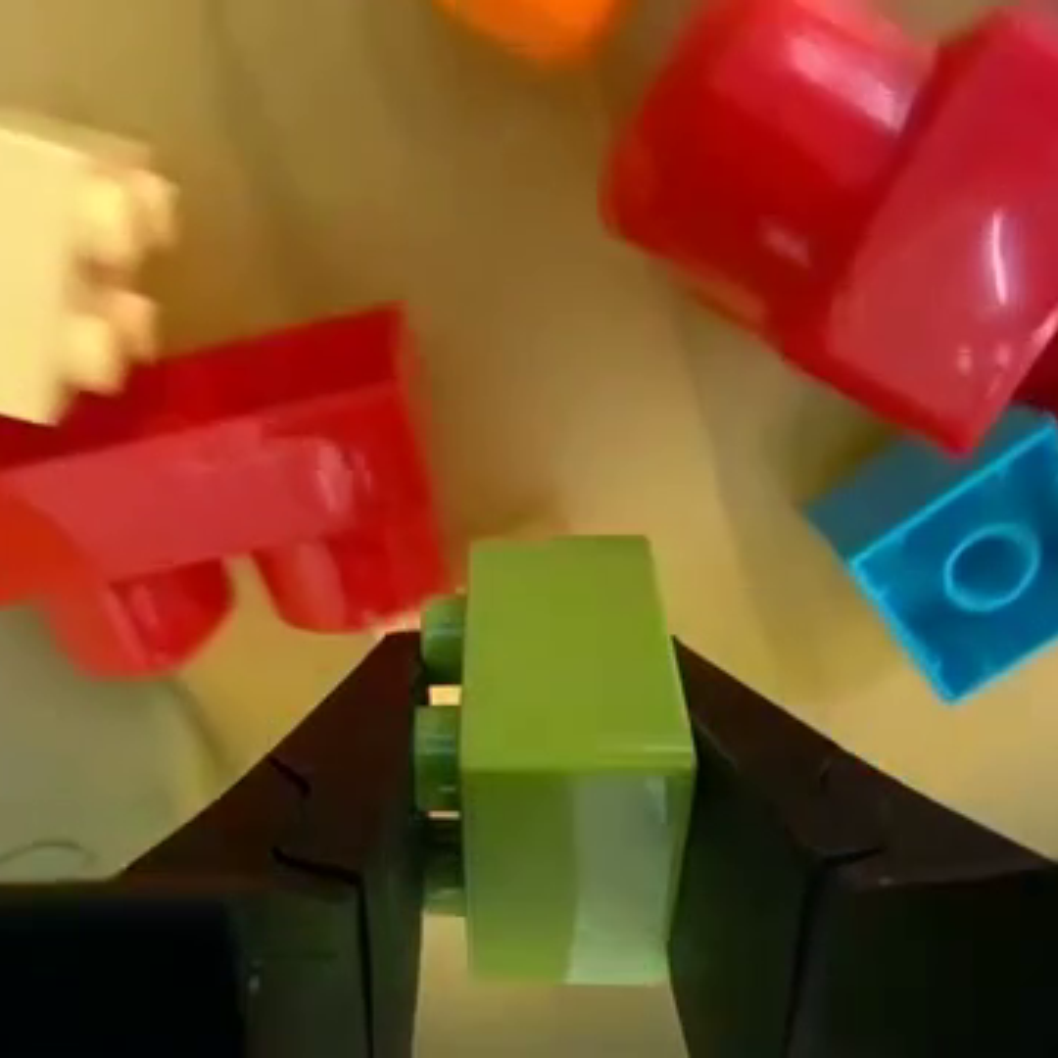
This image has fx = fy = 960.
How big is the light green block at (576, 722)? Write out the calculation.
Physical span ~ 4.4 cm
Edges: (576, 536), (576, 983)
Apparent span = 983 - 536 = 447 px
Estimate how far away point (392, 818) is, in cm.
7.0
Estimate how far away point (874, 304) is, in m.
0.079
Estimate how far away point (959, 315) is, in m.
0.078
